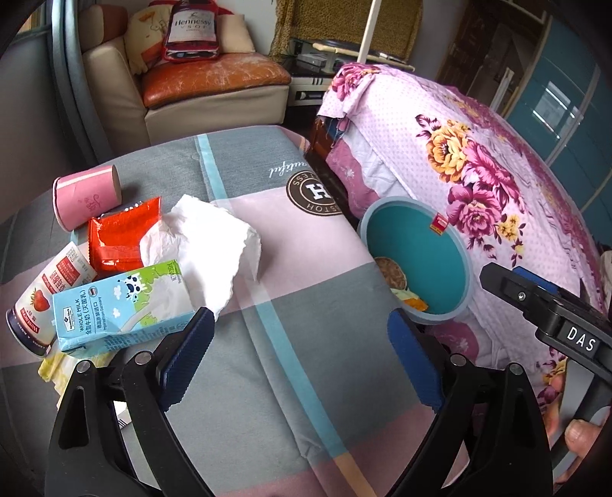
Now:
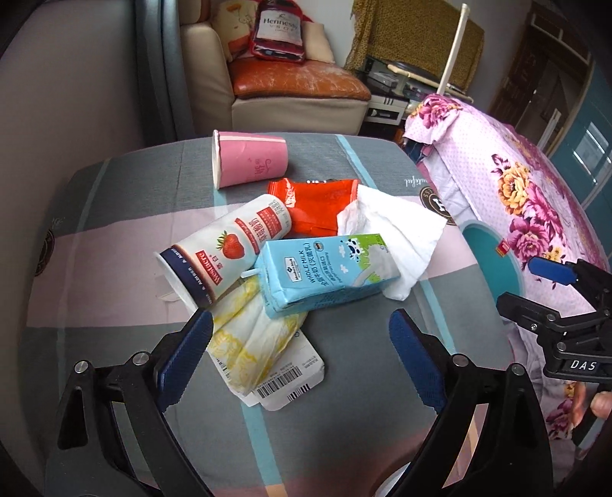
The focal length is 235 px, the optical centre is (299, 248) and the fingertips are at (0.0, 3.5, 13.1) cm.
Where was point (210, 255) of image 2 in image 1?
[27, 311]
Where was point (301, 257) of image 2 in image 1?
[76, 305]
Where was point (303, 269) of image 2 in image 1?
[77, 318]
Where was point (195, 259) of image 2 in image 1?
[20, 316]
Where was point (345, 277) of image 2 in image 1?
[115, 323]
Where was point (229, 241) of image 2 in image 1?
[37, 296]
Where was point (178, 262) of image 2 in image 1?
[14, 319]
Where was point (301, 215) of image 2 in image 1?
[104, 253]
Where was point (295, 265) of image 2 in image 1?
[71, 314]
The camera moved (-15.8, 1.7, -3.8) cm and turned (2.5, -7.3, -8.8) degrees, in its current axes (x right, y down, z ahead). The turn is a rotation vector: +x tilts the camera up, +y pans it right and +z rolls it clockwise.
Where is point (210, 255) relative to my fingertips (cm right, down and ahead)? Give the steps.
Same point in image 1: (27, 311)
Lens distortion: too large to triangulate
Depth by eye: about 15.0 cm
Right of the camera: about -6.0 cm
Down from the camera: about 0.5 cm
Offset = (right, down, depth) - fingertips = (-6.0, 0.5, 15.0) - (0.0, 3.5, 13.1) = (-6.0, -3.0, 1.9) cm
Between the fingers? no
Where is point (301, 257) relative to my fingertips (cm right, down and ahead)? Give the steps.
Same point in image 1: (76, 305)
Lens distortion: too large to triangulate
Depth by eye: about 16.9 cm
Right of the camera = (x - centre x) * depth / focal length = (301 - 299) * 16.9 / 235 = 0.1 cm
Down from the camera = (y - centre y) * depth / focal length = (257 - 248) * 16.9 / 235 = 0.6 cm
Offset = (right, down, depth) - fingertips = (0.1, 0.6, 16.9) - (0.0, 3.5, 13.1) = (0.1, -2.9, 3.8) cm
Between the fingers? no
